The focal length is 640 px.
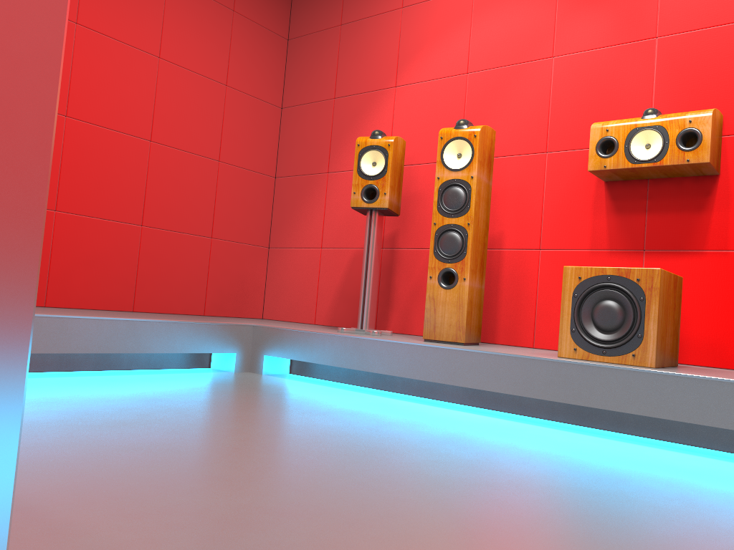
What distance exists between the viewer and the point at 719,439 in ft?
7.01

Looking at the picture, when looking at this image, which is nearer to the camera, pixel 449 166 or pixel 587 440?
pixel 587 440

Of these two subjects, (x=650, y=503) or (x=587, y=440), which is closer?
(x=650, y=503)

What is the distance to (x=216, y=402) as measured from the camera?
2.26 m

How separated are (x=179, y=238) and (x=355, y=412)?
206 centimetres

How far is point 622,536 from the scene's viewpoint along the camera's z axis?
116cm

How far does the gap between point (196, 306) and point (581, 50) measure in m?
2.65

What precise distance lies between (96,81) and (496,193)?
224cm

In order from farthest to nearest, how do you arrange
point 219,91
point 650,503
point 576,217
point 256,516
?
point 219,91 > point 576,217 > point 650,503 > point 256,516

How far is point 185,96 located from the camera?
153 inches

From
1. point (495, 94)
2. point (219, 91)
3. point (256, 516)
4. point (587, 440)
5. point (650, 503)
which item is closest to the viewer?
point (256, 516)

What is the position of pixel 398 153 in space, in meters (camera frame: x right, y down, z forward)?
(0.16, -0.63, 3.31)

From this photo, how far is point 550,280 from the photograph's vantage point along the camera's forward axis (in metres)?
3.17

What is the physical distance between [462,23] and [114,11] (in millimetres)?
1948

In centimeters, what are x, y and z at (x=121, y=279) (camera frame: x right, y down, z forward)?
(-139, 3, 359)

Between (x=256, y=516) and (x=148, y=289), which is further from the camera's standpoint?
(x=148, y=289)

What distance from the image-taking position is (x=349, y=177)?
13.3 feet

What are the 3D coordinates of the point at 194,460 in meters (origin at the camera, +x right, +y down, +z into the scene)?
(-0.39, 0.42, 1.44)

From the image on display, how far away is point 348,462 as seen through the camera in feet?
5.07

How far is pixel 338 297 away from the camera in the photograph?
402 cm

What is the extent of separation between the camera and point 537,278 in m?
3.21

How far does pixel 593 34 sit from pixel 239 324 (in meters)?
2.29

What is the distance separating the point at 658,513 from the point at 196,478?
963 millimetres
